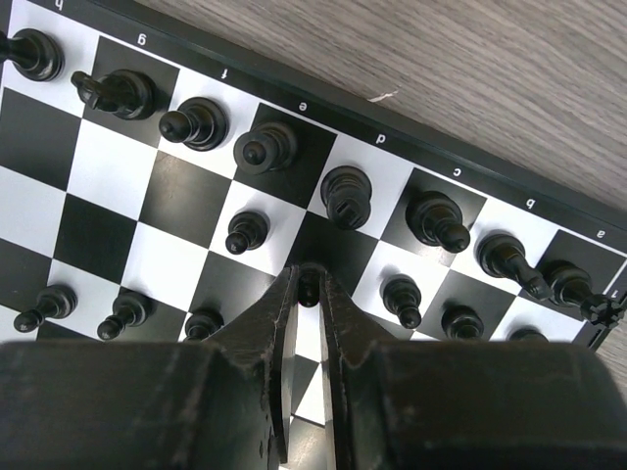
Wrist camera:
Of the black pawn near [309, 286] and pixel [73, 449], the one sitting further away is the black pawn near [309, 286].
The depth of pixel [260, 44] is 151 millimeters.
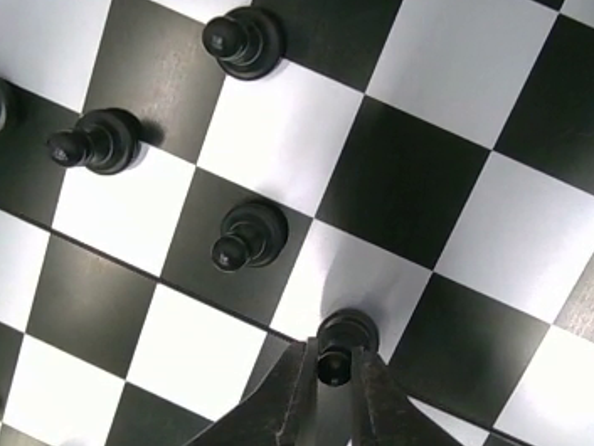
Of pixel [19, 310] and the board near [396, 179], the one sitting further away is pixel [19, 310].
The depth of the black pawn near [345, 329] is 157 millimeters.
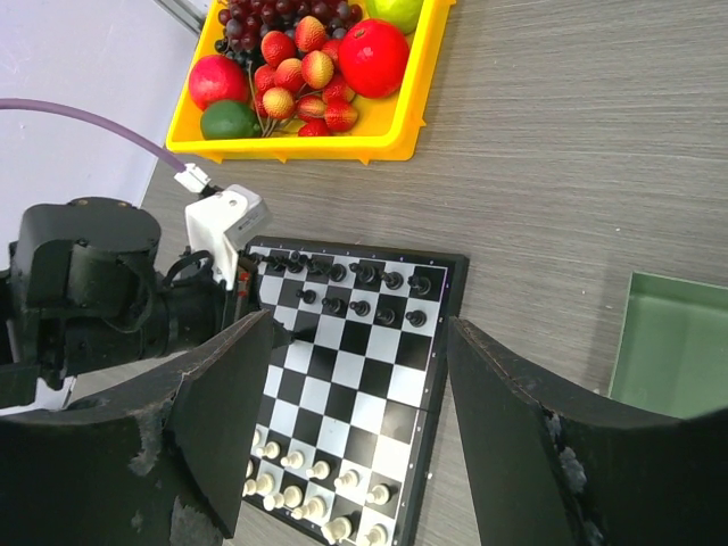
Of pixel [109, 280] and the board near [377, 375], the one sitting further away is the board near [377, 375].
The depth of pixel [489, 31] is 463 millimeters.
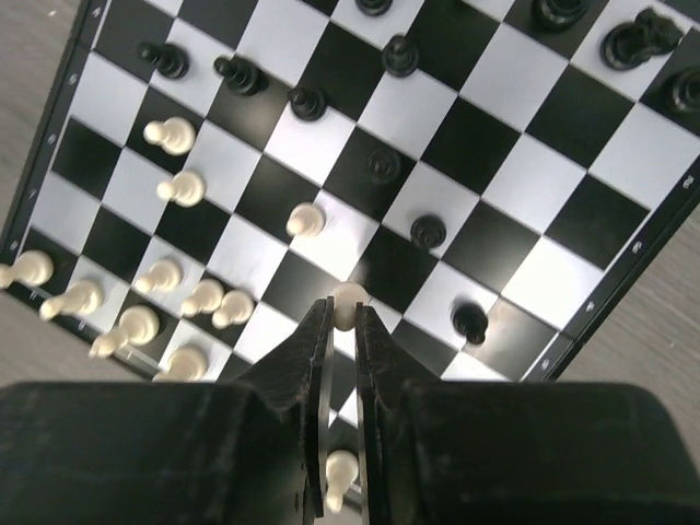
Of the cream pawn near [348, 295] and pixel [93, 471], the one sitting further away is the cream pawn near [348, 295].
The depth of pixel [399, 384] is 79 millimeters.
